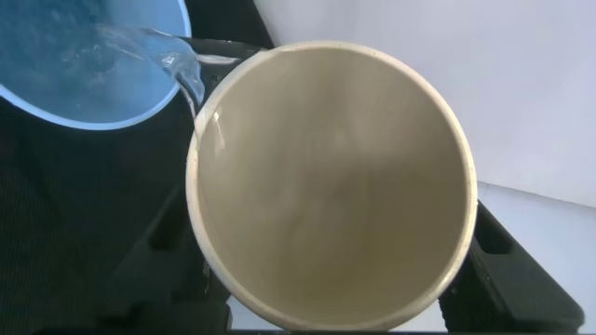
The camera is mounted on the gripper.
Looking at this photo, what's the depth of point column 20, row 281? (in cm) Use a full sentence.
The distance between the lens and point column 20, row 281 is 19.4 cm.
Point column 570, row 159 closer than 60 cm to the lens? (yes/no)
Yes.
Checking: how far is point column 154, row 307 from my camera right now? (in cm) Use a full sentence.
The camera is separated from point column 154, row 307 by 6.3 cm.
